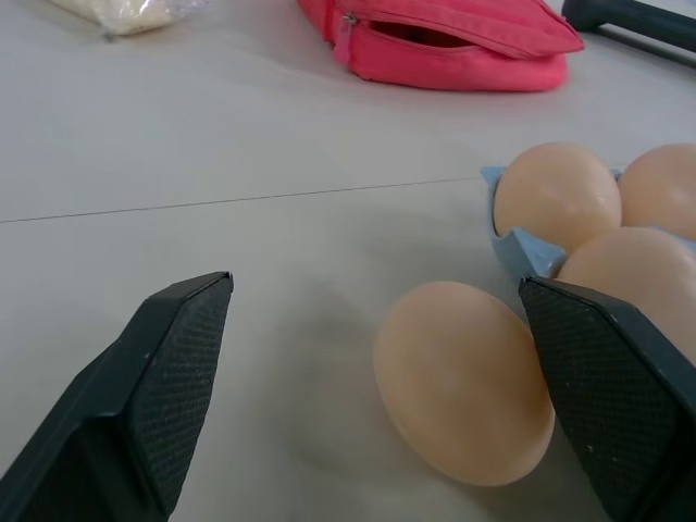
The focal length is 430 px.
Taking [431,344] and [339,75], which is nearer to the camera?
[431,344]

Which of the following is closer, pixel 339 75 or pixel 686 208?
pixel 686 208

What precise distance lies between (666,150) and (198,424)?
177 millimetres

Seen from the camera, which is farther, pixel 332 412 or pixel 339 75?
pixel 339 75

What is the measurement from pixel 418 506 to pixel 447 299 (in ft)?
0.162

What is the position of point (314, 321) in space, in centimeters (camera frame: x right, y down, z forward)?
(-1.0, 1.8, 13.4)

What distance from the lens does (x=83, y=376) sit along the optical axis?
61 millimetres

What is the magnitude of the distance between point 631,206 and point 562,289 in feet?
0.292

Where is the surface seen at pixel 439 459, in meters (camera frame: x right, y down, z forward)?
(0.020, 0.043, 0.093)

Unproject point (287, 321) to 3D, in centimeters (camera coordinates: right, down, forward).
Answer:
(-1.8, 1.8, 13.2)

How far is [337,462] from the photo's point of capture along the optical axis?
0.105 m

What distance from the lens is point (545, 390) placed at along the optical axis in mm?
94

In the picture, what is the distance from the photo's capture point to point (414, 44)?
0.845 feet

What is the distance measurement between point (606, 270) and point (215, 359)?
0.315 feet

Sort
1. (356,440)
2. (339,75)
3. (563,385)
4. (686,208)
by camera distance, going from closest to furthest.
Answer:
(563,385) → (356,440) → (686,208) → (339,75)

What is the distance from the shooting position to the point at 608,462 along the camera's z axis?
0.223ft

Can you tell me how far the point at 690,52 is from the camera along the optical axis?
0.447 m

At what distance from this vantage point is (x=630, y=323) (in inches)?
2.68

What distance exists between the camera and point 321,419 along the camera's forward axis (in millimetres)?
111

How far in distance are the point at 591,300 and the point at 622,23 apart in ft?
1.719

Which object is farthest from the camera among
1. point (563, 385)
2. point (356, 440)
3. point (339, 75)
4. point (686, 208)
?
point (339, 75)

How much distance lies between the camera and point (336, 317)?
0.446 feet

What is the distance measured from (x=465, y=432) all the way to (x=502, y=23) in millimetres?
279
